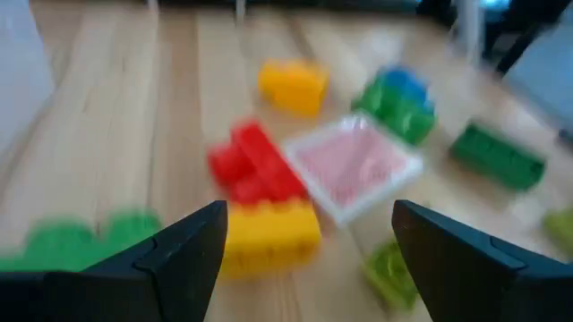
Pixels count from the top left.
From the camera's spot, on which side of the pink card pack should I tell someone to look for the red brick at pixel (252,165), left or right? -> left
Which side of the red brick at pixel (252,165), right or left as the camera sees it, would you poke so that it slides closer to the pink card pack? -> left
